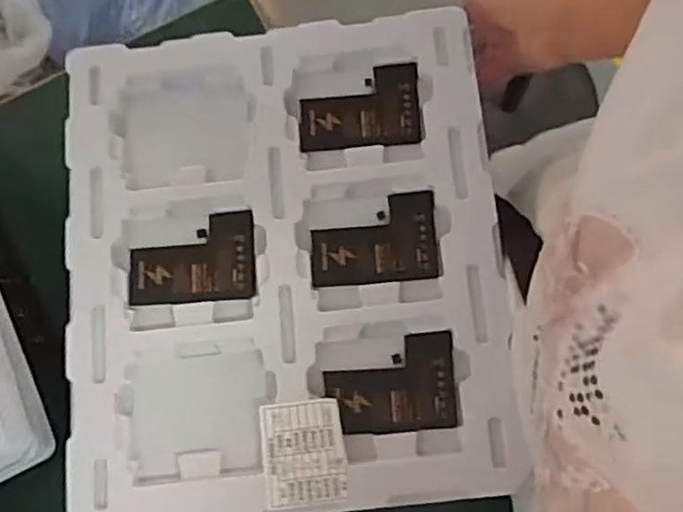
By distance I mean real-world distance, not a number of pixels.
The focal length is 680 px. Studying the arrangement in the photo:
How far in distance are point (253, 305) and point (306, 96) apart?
0.146 meters

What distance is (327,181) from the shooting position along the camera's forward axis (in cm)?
44.1

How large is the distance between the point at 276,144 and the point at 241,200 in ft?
0.150

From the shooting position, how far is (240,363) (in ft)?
1.436

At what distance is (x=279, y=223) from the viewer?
0.438 meters

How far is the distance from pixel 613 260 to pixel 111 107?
359 mm

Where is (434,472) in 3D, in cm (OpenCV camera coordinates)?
(5.6, 12.9, 40.7)

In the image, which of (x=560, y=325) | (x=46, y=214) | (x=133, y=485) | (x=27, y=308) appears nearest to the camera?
(x=560, y=325)

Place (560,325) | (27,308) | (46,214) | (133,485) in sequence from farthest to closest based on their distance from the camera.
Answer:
(46,214), (27,308), (133,485), (560,325)

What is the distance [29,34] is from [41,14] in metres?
0.036

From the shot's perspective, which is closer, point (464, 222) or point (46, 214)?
point (464, 222)

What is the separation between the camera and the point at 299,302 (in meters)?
0.428

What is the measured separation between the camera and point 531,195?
1.559 ft

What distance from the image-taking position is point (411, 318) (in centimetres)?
42.2

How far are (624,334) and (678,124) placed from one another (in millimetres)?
79

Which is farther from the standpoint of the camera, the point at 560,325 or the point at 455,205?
the point at 455,205

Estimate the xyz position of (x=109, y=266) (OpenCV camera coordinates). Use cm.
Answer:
(-14.9, 0.6, 43.9)

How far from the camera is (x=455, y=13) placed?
456 mm

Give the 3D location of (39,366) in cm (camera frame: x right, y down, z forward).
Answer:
(-22.5, 8.2, 51.5)

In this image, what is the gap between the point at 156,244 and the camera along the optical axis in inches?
17.73

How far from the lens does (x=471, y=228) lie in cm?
43.1

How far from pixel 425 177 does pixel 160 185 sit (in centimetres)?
17.6
